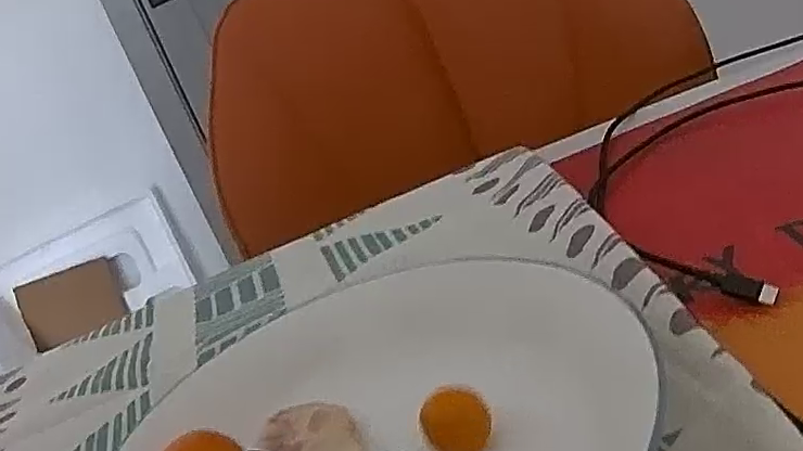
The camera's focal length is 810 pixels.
- Turning the picture 90 degrees clockwise into portrait, which half would hold the white plate at (566, 368), the bottom or top?
- Bottom.
- If the white plate at (566, 368) were pushed directly away from the centre of the photo, which way would it move in the image, left or right?
- Right.
